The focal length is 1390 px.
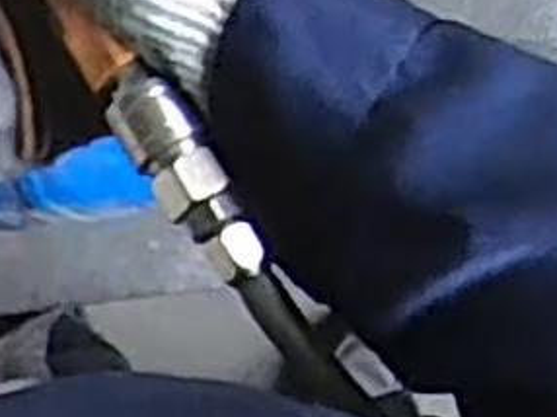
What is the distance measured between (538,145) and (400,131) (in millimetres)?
36

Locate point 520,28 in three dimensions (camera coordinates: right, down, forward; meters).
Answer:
(0.153, -0.113, 0.865)

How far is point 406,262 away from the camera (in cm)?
35.4

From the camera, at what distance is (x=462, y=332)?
35.7 cm

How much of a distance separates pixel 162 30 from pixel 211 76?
1.9 cm

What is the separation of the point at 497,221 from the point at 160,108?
112 mm

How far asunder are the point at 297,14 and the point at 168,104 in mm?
50

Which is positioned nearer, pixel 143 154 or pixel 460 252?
pixel 460 252

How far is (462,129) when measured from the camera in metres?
0.35

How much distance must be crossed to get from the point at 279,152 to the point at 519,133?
0.07m

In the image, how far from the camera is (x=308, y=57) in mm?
366

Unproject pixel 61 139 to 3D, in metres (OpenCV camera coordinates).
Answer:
(-0.070, -0.022, 0.450)

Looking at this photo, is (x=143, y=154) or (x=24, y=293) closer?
(x=143, y=154)

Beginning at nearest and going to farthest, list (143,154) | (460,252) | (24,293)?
(460,252) < (143,154) < (24,293)

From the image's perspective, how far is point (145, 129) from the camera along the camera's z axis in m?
0.40

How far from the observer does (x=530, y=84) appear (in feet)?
1.17

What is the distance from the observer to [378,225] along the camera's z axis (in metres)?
0.36

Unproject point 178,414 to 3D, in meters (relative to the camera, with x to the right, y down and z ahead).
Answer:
(-0.020, 0.041, 0.284)

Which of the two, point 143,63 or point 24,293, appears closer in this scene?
point 143,63

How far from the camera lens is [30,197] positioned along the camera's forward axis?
667 mm

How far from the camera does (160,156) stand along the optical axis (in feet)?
1.31

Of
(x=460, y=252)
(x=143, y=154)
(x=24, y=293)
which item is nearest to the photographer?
(x=460, y=252)
